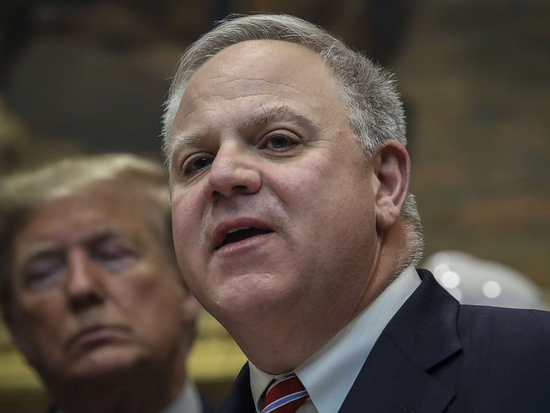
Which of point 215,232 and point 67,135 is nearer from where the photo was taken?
point 215,232

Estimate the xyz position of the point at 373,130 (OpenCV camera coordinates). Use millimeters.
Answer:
(369, -282, 2627)

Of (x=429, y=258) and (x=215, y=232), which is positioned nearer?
(x=215, y=232)

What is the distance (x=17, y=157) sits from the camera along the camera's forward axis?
5.44 meters

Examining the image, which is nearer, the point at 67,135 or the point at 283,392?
the point at 283,392

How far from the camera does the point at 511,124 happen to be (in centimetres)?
657

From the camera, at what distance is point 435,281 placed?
250 centimetres

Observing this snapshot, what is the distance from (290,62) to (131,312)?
2341mm

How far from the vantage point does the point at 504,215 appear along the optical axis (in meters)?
6.59

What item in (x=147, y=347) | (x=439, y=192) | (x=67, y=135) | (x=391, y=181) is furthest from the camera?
(x=439, y=192)

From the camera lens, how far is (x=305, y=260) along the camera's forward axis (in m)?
2.28

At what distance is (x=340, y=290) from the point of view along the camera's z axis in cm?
236

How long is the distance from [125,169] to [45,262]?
0.93m

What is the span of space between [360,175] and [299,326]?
57 centimetres

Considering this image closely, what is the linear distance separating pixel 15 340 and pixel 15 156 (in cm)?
150

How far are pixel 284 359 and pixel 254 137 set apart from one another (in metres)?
0.77

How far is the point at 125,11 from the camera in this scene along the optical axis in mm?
5934

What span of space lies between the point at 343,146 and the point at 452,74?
4.50 meters

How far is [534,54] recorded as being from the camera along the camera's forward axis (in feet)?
21.7

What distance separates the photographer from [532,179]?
6645 mm

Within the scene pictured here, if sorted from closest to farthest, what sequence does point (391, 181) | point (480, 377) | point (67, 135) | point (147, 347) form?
point (480, 377)
point (391, 181)
point (147, 347)
point (67, 135)

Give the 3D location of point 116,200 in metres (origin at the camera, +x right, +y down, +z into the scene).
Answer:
(-1.04, -0.04, 4.59)

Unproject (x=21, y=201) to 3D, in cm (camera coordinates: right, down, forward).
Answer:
(-175, -3, 487)
